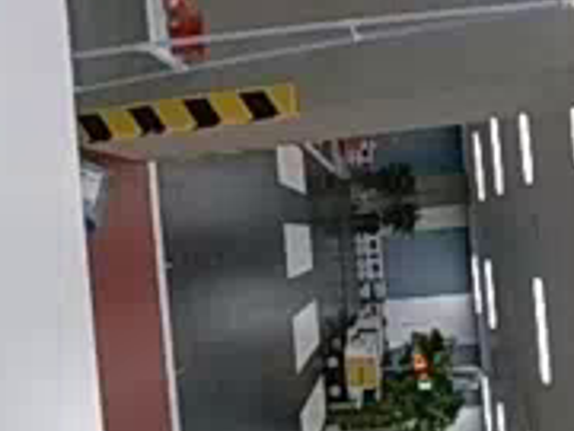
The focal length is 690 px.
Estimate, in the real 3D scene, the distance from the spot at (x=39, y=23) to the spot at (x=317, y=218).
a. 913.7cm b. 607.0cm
a
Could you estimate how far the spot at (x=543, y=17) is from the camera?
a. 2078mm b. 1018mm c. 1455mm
a
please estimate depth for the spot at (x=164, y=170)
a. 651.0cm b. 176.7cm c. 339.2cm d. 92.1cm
c
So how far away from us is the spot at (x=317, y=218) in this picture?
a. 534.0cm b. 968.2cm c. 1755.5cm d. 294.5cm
b
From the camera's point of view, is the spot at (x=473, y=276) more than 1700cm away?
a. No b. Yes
a
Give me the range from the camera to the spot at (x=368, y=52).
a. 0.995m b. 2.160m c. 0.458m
b
